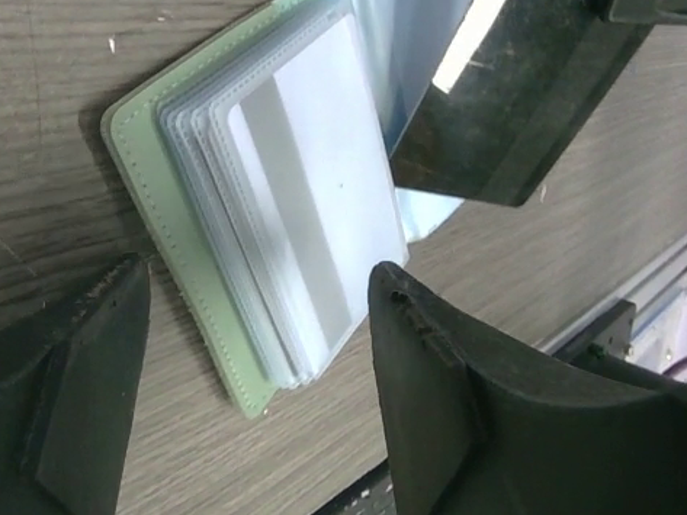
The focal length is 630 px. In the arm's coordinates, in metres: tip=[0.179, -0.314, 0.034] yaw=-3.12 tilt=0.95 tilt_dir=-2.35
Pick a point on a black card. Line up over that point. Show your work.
Black card: at (522, 95)
Going straight down, the gripper lands at: (227, 264)
Error right in the image ≈ 0.083 m
Error up in the image ≈ 0.038 m
Image right, in the arm's axes = (cos(yaw), sin(yaw)) = (cos(-3.12), sin(-3.12)) = (-1.000, -0.022)
Image up, in the arm's axes = (-sin(yaw), cos(yaw)) = (0.022, -1.000)
Move = error right × image right + error up × image up = 0.083 × (-1.000, -0.022) + 0.038 × (0.022, -1.000) = (-0.082, -0.040) m
Target = tip + move = (0.179, -0.314) + (-0.082, -0.040) = (0.097, -0.354) m
Length of the move = √((-0.082)² + (-0.040)²) = 0.091 m
Lined up before moving (within 0.02 m)? 0.091 ≥ 0.02, so no
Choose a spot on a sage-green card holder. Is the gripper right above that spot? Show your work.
Sage-green card holder: at (289, 196)
Going straight down, the gripper lands at: (227, 264)
Error right in the image ≈ 0.015 m
Error up in the image ≈ 0.016 m
Image right, in the arm's axes = (cos(yaw), sin(yaw)) = (cos(-3.12), sin(-3.12)) = (-1.000, -0.022)
Image up, in the arm's axes = (-sin(yaw), cos(yaw)) = (0.022, -1.000)
Move = error right × image right + error up × image up = 0.015 × (-1.000, -0.022) + 0.016 × (0.022, -1.000) = (-0.015, -0.016) m
Target = tip + move = (0.179, -0.314) + (-0.015, -0.016) = (0.164, -0.330) m
Length of the move = √((-0.015)² + (-0.016)²) = 0.022 m
Lined up (within 0.02 m)? 0.022 ≥ 0.02, so no
